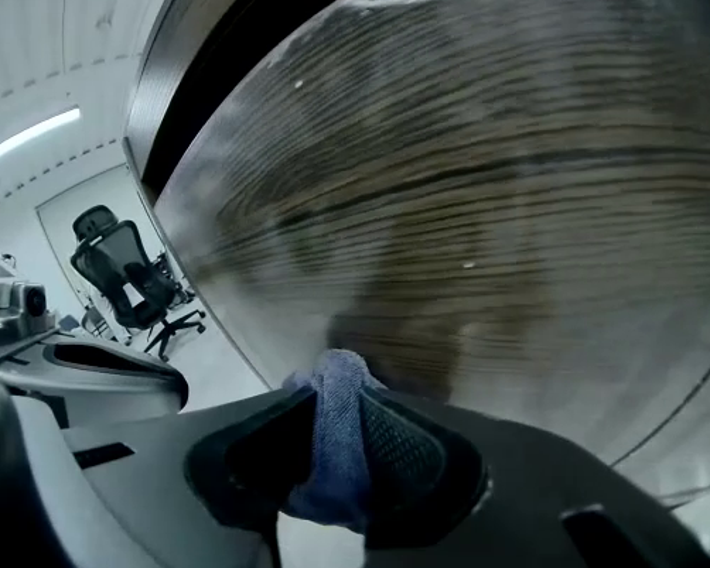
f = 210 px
### Along the optical axis, what's the offset from the wood-grain cabinet door near (x=521, y=204) to the blue cloth near (x=340, y=430)? No need to be exact.
43 millimeters

### Is the point at (x=371, y=255) or is the point at (x=416, y=106) the farther one from the camera?
the point at (x=371, y=255)

### Can you see whether the point at (x=202, y=173) or the point at (x=432, y=204) is farther from the camera?
the point at (x=202, y=173)

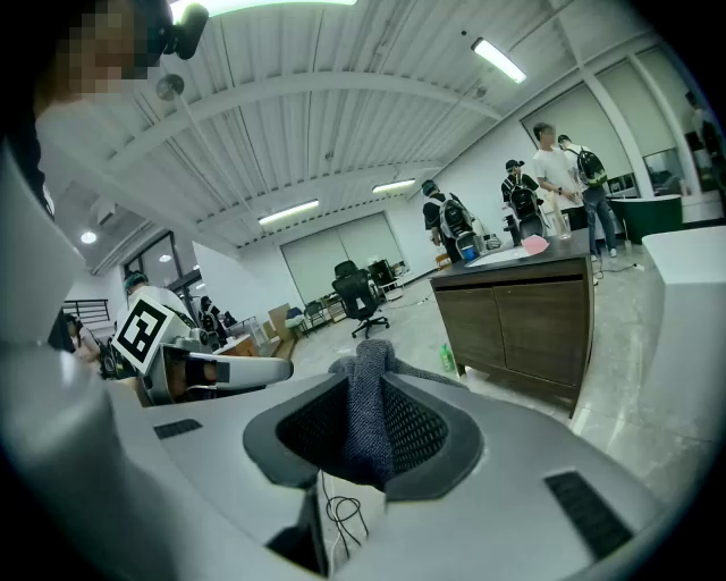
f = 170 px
### Along the optical axis, what's the offset from the point at (x=363, y=439) to the point at (x=428, y=325)? No need to be exact.
2038 millimeters

### Is the point at (x=413, y=169) or is the dark cloth near (x=365, y=401) the farther one from the camera?
the point at (x=413, y=169)

### Can you see whether the point at (x=225, y=275) or the point at (x=411, y=276) is farther from the camera?
the point at (x=411, y=276)

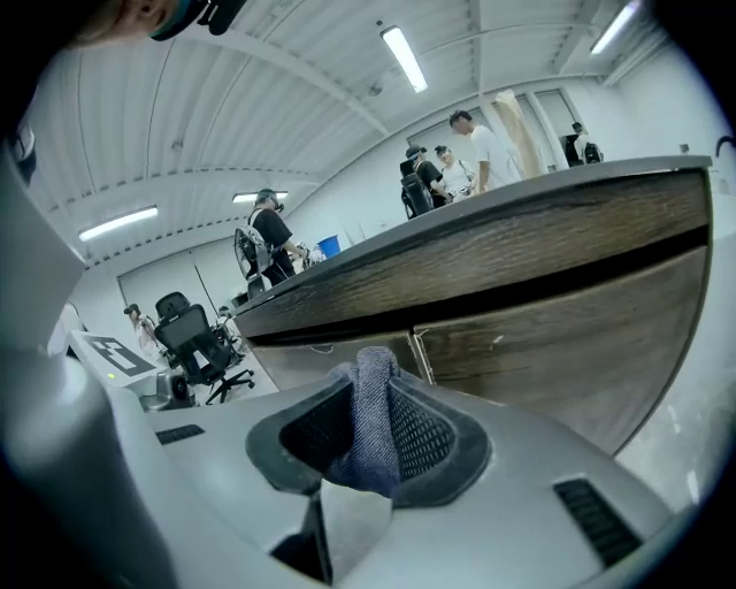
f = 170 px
### Is the point at (x=349, y=188) or is the point at (x=316, y=387) the farther one from the camera?
the point at (x=349, y=188)

### Can you see whether the point at (x=442, y=144) or the point at (x=335, y=257) is farther from the camera?
the point at (x=442, y=144)

